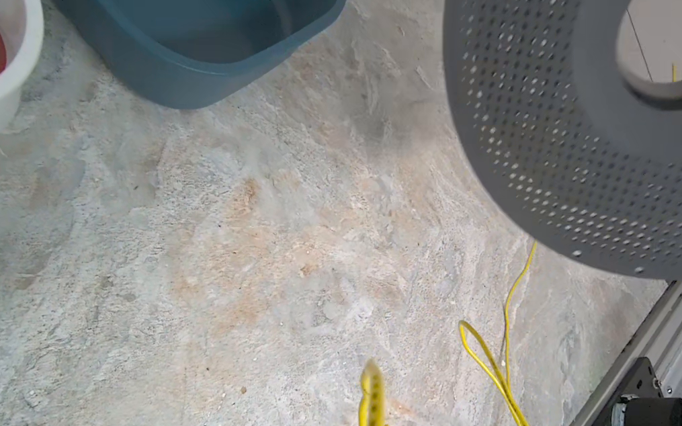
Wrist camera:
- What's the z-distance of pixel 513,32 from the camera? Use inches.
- 7.8 in.
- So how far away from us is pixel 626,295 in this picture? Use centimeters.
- 54.3 cm.
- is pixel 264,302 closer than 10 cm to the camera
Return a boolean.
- False
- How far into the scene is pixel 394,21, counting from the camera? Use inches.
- 17.4 in.
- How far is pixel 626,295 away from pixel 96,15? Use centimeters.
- 60.0 cm.
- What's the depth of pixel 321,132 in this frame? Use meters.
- 0.361 m.
